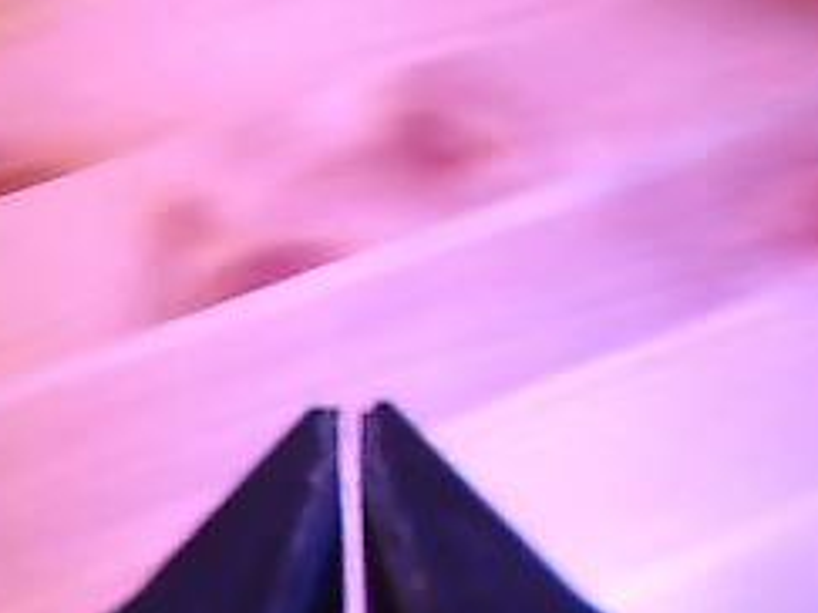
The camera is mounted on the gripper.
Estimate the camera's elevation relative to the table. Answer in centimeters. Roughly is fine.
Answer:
~33 centimeters
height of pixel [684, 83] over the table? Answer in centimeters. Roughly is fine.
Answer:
~0 centimeters
